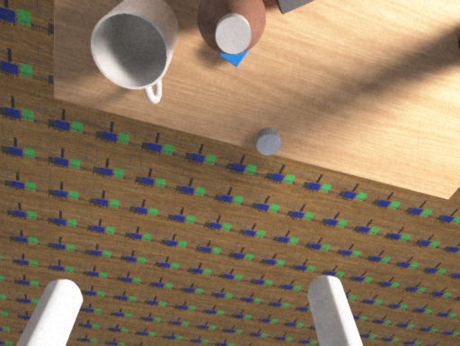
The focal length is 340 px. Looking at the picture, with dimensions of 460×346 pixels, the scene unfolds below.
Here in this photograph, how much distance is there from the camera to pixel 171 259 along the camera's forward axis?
2006mm

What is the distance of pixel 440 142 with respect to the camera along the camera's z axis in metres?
0.58

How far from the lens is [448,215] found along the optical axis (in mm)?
1839

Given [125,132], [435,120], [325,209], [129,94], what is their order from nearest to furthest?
[129,94], [435,120], [125,132], [325,209]

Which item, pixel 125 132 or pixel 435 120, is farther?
pixel 125 132

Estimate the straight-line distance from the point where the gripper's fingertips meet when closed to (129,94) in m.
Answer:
0.46

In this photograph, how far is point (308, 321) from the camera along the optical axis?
2433mm

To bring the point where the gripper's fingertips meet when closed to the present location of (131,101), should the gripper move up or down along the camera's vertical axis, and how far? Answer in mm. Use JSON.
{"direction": "up", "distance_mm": 142}

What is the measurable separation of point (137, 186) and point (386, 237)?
1.40 meters

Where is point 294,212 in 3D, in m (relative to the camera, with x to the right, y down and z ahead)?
(0.339, 0.206, 1.800)

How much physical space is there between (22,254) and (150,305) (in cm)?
84.2

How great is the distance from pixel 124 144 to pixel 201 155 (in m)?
0.35

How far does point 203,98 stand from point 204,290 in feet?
6.15

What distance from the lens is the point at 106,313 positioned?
2321 mm

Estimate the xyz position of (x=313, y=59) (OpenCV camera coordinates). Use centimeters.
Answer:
(12.0, -16.3, 48.9)

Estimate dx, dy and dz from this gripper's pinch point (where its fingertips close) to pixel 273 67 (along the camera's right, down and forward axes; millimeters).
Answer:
(74, -186, 393)

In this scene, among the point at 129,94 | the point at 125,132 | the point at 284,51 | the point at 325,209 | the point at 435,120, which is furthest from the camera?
the point at 325,209

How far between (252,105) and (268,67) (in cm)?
6.3

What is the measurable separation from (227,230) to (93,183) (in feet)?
2.41

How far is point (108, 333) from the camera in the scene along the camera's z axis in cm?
247.1

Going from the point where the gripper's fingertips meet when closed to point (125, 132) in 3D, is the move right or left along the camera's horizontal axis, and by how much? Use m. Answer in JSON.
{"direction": "left", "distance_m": 0.449}

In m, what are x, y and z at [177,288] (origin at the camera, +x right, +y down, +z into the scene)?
(-0.334, 0.734, 2.171)

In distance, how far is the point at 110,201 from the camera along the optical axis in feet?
5.68

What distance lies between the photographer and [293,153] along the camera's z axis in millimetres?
584

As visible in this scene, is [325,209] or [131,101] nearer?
[131,101]

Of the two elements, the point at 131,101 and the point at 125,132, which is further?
the point at 125,132

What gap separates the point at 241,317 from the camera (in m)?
2.38
